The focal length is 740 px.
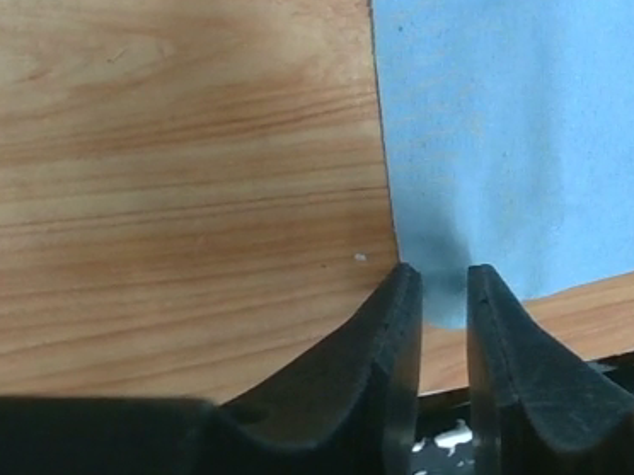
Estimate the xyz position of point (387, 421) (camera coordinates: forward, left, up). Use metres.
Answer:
(0.085, -0.008, -0.021)

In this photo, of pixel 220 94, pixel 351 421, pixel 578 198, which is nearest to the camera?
pixel 351 421

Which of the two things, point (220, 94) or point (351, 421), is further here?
point (220, 94)

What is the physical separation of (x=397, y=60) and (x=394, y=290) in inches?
1.63

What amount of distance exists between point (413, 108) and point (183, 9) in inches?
1.72

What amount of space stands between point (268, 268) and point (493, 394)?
70 millimetres

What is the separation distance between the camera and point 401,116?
136 millimetres

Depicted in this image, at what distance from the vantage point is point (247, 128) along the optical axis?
13.2cm

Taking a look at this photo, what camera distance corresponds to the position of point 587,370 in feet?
0.293

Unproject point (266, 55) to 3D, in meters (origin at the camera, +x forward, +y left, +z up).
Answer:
(0.127, 0.008, 0.031)

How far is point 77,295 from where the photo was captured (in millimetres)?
140

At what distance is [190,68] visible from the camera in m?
0.125

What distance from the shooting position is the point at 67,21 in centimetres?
11.9

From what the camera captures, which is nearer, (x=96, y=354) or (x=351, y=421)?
(x=351, y=421)

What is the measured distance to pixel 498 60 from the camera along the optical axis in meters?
0.135

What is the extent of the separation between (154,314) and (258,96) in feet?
0.150

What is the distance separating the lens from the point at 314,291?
0.491 feet

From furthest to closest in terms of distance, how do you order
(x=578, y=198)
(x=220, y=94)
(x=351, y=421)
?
1. (x=578, y=198)
2. (x=220, y=94)
3. (x=351, y=421)

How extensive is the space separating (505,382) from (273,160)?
6.6cm

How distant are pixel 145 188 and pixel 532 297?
0.280 ft

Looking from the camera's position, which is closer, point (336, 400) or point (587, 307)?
point (336, 400)

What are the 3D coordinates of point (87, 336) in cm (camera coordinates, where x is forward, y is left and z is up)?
(14.4, 4.1, -1.8)

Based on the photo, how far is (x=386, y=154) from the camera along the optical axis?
0.139 meters
